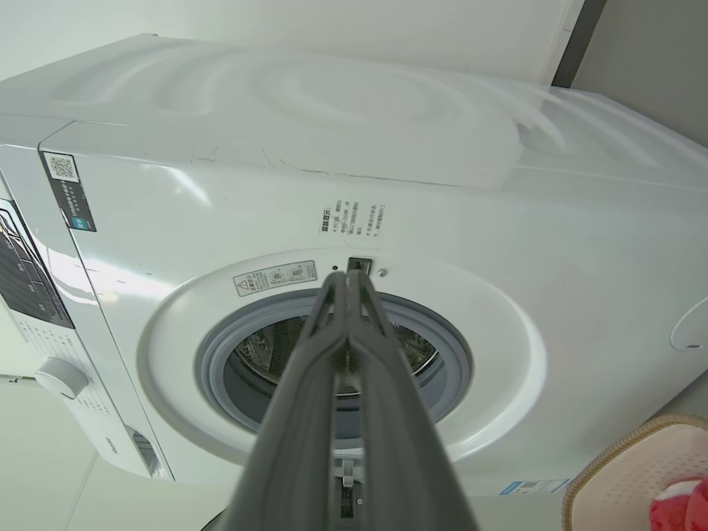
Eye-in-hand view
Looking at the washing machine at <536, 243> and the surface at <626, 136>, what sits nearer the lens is the washing machine at <536, 243>.
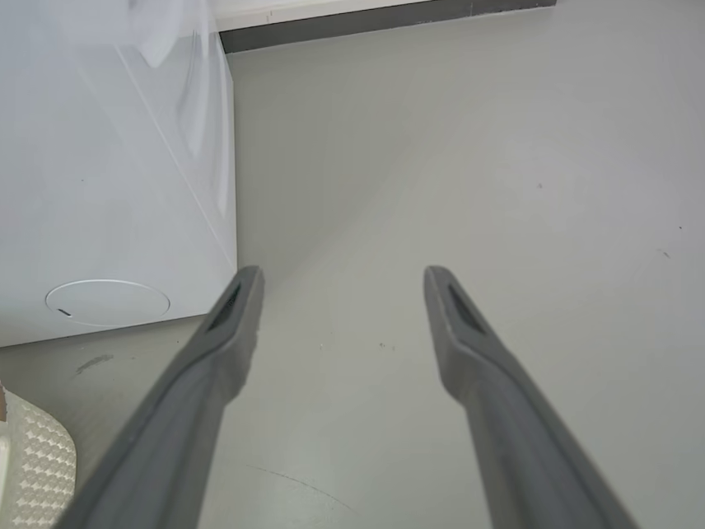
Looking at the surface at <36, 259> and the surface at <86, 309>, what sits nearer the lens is the surface at <36, 259>.
